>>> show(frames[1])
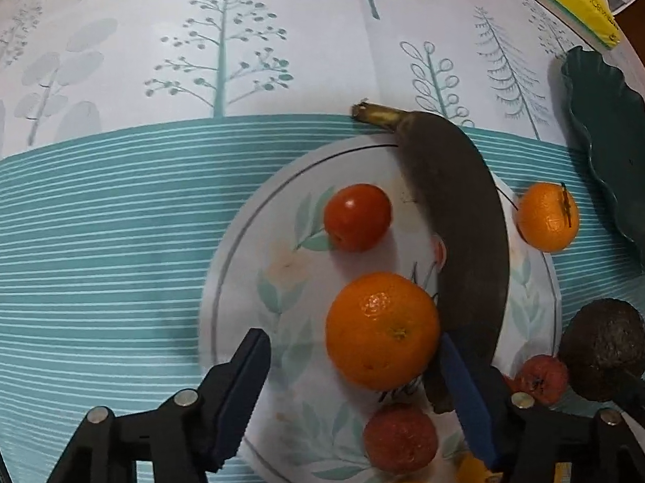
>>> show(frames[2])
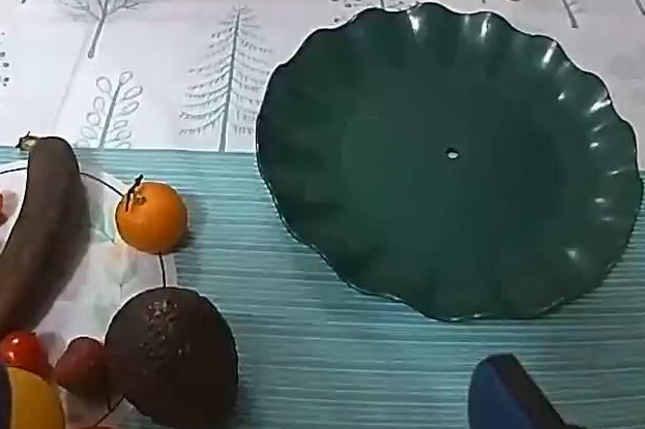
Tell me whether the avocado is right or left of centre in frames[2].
left
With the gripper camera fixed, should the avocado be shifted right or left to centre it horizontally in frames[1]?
left
